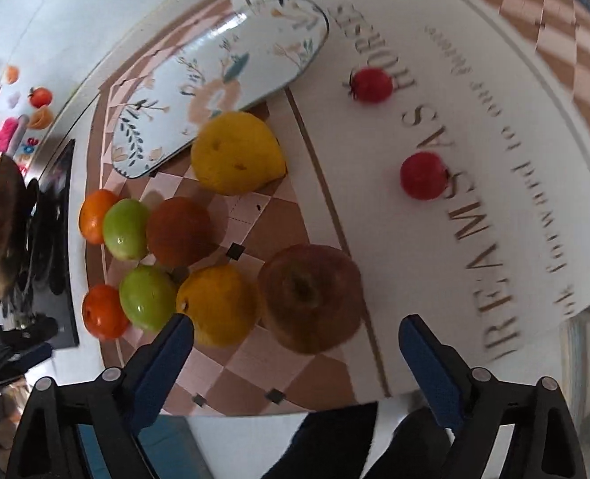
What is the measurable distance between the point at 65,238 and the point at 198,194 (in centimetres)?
32.1

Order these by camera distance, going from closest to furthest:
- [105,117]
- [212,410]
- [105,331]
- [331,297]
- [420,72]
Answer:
[331,297] → [420,72] → [212,410] → [105,331] → [105,117]

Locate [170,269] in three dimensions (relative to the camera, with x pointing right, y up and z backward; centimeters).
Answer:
(-11.7, -2.8, -23.9)

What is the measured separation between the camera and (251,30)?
234 mm

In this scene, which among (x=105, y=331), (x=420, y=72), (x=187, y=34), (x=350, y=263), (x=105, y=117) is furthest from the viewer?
(x=105, y=117)

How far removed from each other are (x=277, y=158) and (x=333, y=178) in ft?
0.139

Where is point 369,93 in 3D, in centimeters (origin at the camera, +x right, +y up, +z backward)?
(5.3, 10.5, -17.1)

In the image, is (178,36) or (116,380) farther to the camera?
(178,36)

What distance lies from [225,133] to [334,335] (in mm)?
137

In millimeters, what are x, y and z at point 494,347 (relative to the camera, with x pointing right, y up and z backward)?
(134, -72, -137)

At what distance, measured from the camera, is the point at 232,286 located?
6.79 inches

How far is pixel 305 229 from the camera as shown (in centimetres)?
19.6

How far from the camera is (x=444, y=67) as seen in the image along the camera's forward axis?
169 mm

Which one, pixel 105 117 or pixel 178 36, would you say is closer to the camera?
pixel 178 36

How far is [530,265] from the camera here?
134 mm

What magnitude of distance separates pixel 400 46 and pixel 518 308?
22.9 cm

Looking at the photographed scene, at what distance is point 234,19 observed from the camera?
0.229 meters

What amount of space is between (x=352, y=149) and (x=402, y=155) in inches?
1.46

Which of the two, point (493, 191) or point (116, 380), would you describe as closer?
point (116, 380)

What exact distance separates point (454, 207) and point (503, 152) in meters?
0.062

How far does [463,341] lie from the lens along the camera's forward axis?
5.78 inches

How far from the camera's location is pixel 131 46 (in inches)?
12.94

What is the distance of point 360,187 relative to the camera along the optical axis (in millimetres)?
185
